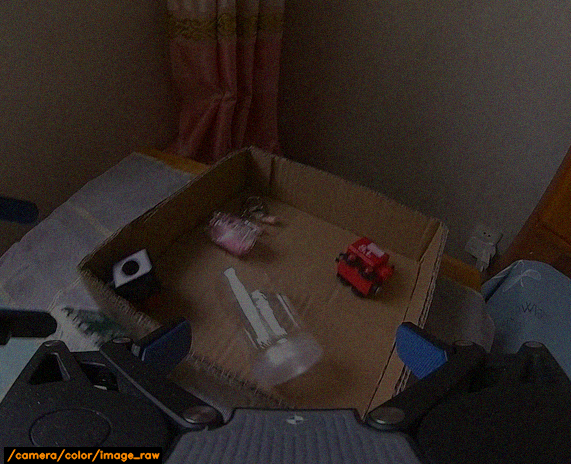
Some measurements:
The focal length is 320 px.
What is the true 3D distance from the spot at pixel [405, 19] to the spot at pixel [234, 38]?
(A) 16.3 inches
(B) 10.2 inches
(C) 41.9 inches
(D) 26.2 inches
A

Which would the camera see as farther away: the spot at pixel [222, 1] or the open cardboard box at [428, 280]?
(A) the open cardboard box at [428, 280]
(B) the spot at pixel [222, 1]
B

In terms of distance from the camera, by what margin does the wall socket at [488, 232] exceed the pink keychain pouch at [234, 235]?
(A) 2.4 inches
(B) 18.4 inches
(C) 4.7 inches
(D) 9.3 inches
B

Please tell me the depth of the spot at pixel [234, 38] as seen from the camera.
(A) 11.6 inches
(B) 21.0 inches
B

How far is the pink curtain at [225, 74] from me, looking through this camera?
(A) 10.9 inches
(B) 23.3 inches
B

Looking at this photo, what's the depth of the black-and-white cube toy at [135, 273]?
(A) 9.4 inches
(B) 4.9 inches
A

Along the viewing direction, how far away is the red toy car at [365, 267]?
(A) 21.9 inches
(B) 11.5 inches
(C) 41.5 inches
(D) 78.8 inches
B

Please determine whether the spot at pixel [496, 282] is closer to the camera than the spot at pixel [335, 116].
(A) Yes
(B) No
A

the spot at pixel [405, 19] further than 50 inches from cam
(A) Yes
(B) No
B

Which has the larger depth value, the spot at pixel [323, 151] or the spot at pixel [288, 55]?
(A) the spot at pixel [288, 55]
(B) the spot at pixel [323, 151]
B

